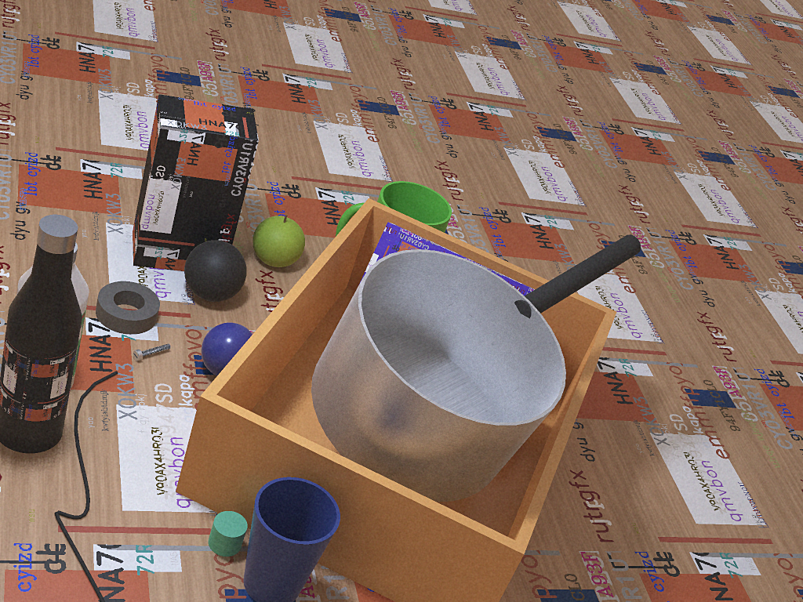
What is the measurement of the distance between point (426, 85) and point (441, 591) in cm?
102.7

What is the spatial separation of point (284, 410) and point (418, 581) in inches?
9.89

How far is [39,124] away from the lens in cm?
148.2

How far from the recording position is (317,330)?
4.329 feet

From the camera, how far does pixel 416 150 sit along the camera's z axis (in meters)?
1.703

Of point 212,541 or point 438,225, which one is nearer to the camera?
point 212,541

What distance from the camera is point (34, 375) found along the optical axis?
3.327 ft

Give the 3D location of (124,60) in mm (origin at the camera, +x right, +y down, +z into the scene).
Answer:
(-384, -333, 1665)

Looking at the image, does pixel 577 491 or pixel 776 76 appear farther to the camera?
pixel 776 76

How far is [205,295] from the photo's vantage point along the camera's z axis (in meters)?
1.280

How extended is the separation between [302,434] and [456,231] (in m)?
0.472

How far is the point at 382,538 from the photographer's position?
40.39 inches

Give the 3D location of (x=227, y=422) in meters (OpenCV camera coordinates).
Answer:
(-0.148, 0.103, 1.020)

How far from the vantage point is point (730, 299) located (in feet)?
5.359

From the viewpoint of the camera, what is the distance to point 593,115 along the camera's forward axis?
1.965m

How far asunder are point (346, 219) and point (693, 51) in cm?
120.5

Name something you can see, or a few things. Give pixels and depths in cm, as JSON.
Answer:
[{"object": "cylinder", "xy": [227, 533], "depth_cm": 103.1}, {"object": "bottle", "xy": [41, 344], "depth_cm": 99.4}]

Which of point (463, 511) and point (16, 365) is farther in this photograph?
point (463, 511)
